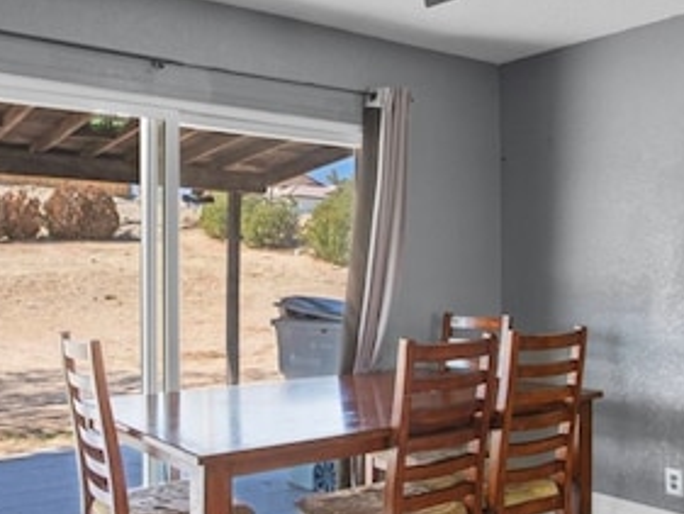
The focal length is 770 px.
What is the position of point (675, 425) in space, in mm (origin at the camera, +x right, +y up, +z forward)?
(1534, -780, 3662)

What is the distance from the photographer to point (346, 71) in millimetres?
3811

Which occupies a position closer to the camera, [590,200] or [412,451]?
[412,451]

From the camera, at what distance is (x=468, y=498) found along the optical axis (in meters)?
2.54

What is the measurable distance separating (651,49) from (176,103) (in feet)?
7.42

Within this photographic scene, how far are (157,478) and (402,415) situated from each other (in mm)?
1422

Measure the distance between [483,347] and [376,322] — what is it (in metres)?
1.25

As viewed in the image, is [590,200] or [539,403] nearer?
[539,403]

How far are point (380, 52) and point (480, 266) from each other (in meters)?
1.30

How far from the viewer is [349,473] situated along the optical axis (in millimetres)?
3636

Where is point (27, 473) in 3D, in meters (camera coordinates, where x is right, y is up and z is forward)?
(-1.96, -1.35, 4.66)

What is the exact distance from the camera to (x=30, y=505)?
4.00 m

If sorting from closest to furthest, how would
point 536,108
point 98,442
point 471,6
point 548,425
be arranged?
point 98,442
point 548,425
point 471,6
point 536,108

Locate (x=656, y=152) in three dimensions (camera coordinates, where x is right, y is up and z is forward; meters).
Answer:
(1.48, 0.49, 3.77)

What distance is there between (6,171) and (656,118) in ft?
9.84

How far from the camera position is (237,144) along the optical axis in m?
3.62

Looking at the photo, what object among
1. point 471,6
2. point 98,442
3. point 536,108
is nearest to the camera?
point 98,442

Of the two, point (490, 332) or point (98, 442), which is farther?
point (490, 332)

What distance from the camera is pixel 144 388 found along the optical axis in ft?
10.5

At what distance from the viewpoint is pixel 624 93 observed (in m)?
3.90

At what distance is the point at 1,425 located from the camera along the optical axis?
441 centimetres

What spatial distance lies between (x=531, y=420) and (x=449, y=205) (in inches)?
67.0

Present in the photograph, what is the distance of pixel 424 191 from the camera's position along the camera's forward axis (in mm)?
4097
